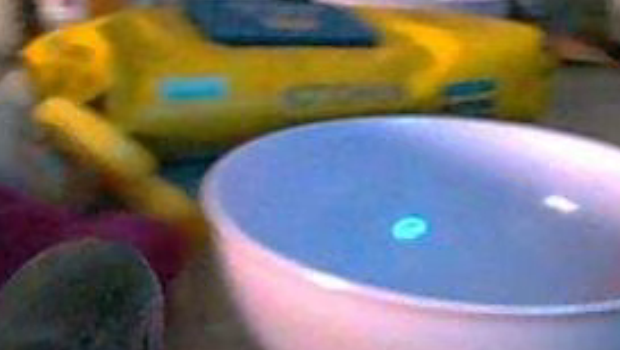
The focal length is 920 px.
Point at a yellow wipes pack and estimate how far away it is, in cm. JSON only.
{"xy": [187, 92], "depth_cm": 38.7}
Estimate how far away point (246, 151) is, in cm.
26.4
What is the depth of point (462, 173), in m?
0.31
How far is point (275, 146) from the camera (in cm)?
27.5
